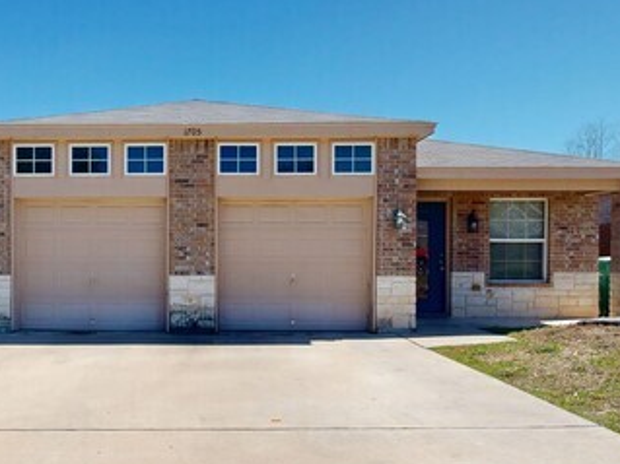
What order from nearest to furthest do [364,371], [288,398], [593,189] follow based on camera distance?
[288,398], [364,371], [593,189]

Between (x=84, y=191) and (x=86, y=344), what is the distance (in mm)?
2813

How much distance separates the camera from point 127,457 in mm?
4628

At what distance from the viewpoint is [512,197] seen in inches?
540

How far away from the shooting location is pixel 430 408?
658 cm

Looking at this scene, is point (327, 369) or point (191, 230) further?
point (191, 230)

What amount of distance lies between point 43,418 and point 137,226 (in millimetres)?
5604

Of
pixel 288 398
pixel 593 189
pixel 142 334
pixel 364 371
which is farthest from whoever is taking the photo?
pixel 593 189

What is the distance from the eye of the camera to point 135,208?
10.7m

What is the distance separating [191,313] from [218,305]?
0.57 meters

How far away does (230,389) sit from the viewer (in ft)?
22.8

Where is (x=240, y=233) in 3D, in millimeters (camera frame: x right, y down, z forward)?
(-1299, 34, 11062)

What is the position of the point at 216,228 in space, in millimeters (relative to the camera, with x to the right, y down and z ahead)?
(-1685, -72, 10785)

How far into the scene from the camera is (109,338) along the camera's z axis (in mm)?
9904

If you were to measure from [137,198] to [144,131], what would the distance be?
4.00ft

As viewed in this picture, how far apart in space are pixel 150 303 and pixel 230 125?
11.6 ft

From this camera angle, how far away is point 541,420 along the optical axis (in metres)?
6.32

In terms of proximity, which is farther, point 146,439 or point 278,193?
point 278,193

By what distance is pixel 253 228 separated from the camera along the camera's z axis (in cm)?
1111

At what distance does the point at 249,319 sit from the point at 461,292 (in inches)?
185

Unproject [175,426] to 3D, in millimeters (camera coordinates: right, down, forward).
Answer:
(-1246, 1812, 5482)

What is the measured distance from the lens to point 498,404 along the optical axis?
6825 millimetres

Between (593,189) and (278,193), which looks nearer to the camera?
(278,193)
